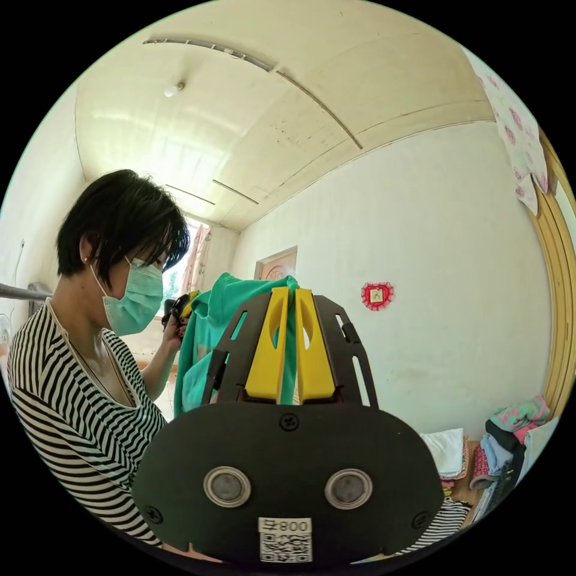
Question: which one closer to camera, point (377, 351) or point (359, 236)?
Answer: point (377, 351)

Question: between point (386, 202) and point (308, 254) which is further from camera
Answer: point (308, 254)

Question: Give the depth of point (398, 320) relative to the camera. Answer in feet. Round it.
Answer: 4 feet

Question: Give me the depth of point (345, 207). Answer in feet. Round it.
Answer: 6 feet

